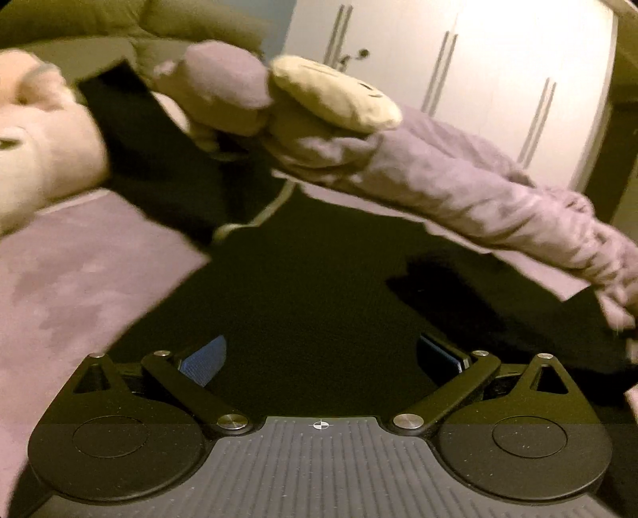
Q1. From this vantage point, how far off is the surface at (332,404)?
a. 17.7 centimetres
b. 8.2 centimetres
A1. a. 17.7 centimetres

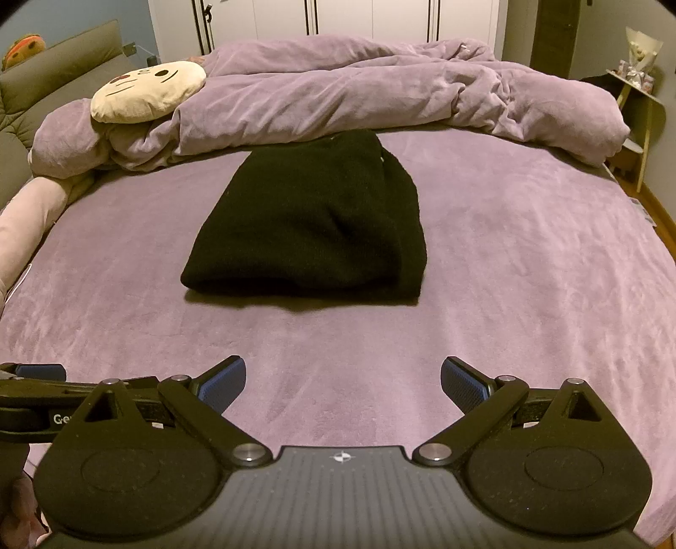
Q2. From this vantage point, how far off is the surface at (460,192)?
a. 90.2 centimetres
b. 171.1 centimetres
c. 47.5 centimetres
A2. c. 47.5 centimetres

